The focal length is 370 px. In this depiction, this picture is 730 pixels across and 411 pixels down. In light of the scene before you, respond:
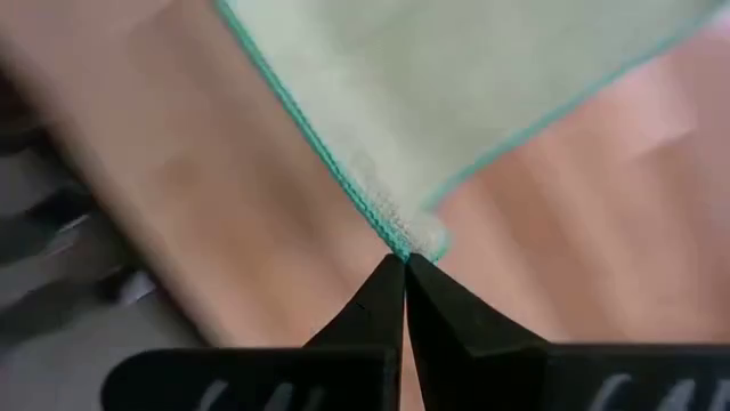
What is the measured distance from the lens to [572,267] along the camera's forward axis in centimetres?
23.6

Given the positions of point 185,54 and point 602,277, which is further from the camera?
point 602,277

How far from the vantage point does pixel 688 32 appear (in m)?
0.214

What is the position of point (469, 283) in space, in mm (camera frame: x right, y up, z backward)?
(62, -48, -235)

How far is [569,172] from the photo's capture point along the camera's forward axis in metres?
0.225

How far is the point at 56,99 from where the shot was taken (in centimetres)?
20.5

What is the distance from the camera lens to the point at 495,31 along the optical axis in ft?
0.684

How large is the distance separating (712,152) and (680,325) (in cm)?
11.6

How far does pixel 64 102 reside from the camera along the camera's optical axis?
0.205m

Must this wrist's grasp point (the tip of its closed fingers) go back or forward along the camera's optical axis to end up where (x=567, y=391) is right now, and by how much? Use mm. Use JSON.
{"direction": "back", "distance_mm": 73}

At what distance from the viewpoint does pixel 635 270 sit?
238mm

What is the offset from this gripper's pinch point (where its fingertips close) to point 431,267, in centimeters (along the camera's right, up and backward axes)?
(0.5, 0.3, 1.4)

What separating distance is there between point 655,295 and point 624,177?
8.4 centimetres

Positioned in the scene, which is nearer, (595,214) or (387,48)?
(387,48)

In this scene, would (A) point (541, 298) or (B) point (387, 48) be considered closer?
(B) point (387, 48)

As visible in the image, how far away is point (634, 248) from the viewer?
0.773 ft

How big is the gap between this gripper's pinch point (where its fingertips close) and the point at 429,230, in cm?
11.8

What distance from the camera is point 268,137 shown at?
0.213 m

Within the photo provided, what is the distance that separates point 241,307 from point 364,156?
12.1 centimetres

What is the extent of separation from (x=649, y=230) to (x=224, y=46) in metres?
0.281

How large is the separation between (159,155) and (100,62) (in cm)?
5.8

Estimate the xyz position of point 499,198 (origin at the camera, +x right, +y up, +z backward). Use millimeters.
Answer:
(78, 6, -226)

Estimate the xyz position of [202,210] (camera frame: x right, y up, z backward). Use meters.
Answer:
(-0.100, -0.002, -0.219)

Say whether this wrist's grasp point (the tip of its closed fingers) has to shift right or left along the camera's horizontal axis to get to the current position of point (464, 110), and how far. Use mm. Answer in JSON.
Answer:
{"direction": "right", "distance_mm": 44}
